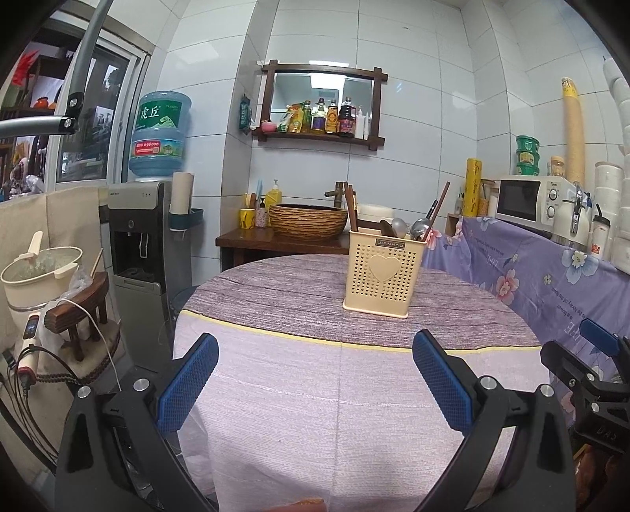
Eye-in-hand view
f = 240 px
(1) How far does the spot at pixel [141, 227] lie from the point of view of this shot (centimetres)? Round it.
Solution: approx. 79 centimetres
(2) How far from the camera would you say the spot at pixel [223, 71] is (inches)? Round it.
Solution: approx. 33 inches
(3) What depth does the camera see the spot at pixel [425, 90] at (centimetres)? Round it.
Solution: approx. 117 centimetres
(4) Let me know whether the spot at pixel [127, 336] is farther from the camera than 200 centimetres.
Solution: no
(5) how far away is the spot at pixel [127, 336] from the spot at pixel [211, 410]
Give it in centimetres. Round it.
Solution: approx. 114 centimetres
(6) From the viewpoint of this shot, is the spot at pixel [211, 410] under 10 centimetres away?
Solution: no
